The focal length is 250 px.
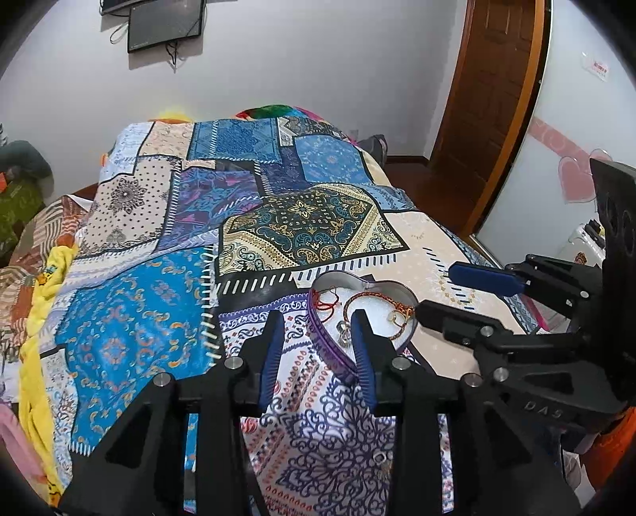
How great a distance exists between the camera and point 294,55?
104.5 centimetres

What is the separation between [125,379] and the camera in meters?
0.155

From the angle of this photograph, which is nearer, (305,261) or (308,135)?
(305,261)

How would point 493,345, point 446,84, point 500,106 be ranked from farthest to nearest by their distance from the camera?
1. point 446,84
2. point 500,106
3. point 493,345

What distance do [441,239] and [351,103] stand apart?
4.913 feet

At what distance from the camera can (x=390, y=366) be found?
74 millimetres

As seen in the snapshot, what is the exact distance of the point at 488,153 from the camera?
1.364 meters

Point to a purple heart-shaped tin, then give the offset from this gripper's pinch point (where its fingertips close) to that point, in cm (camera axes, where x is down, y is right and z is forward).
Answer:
[326,342], offset (3.1, 0.6, 4.8)

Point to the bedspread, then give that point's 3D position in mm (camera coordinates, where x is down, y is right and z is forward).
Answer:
[167, 301], at (50, -165, 226)

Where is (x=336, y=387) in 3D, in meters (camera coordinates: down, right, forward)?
(0.105, 0.014, 0.174)

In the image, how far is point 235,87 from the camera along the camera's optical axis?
3.499 ft

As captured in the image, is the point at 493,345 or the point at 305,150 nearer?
the point at 493,345

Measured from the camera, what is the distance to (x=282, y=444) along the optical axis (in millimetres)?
147

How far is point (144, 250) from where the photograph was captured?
0.335 m

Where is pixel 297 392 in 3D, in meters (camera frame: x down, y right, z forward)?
(0.110, -0.017, 0.174)

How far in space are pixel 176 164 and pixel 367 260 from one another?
494mm

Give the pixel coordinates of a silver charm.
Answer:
(343, 331)

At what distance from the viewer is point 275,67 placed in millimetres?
1065

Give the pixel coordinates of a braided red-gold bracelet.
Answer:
(392, 299)

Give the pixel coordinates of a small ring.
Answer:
[379, 458]

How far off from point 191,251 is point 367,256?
21.5 centimetres

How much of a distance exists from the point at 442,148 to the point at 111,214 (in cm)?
225.0

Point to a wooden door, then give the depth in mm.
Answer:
(493, 99), 1148 mm
